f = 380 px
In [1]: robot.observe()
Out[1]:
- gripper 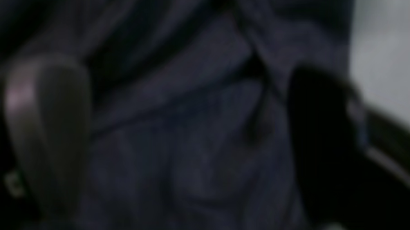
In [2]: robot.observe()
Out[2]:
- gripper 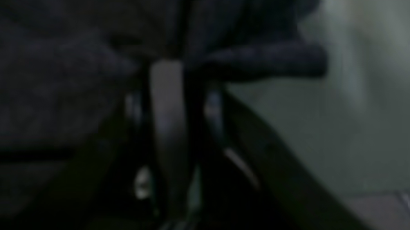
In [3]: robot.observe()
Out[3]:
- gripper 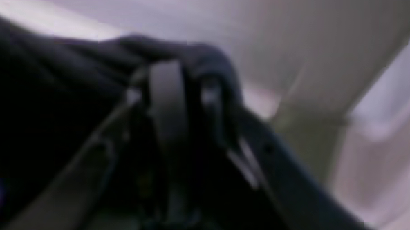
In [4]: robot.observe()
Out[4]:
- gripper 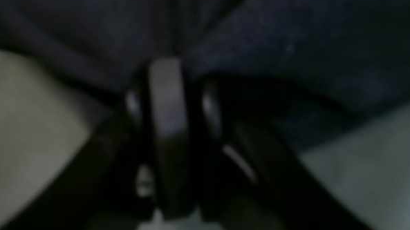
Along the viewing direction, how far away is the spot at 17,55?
about 0.216 m
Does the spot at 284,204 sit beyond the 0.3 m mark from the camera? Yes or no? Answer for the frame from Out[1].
no
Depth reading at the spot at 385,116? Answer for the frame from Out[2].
about 0.192 m
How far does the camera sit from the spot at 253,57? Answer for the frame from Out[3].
about 0.559 m
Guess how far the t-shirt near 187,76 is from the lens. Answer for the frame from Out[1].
about 0.196 m
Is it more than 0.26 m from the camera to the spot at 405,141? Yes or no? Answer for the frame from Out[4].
no
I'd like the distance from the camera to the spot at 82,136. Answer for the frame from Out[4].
about 0.209 m
